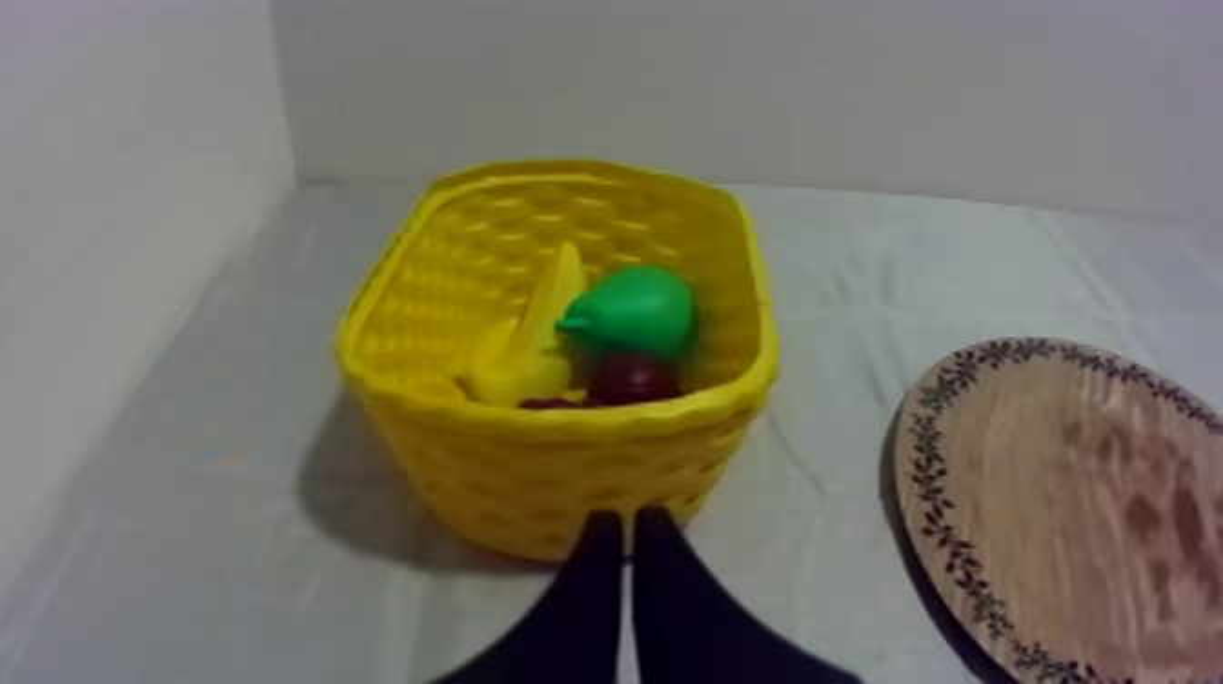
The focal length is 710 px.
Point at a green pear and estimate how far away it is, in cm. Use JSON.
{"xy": [634, 310], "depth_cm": 37.6}
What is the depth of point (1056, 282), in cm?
50.6
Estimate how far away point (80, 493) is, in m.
0.331
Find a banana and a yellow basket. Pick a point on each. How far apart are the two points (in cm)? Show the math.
Banana: pixel (534, 342), depth ≈ 38.5 cm
Yellow basket: pixel (546, 475), depth ≈ 25.5 cm
Gap across the image ≈ 5.3 cm
Depth gap = 38.5 - 25.5 = 13.0 cm
Straight-line distance = sqrt(gap across the image^2 + depth gap^2) = sqrt(5.3^2 + 13.0^2) = 14.0 cm
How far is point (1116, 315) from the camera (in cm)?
46.6
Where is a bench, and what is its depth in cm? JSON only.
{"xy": [201, 528], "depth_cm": 31.8}
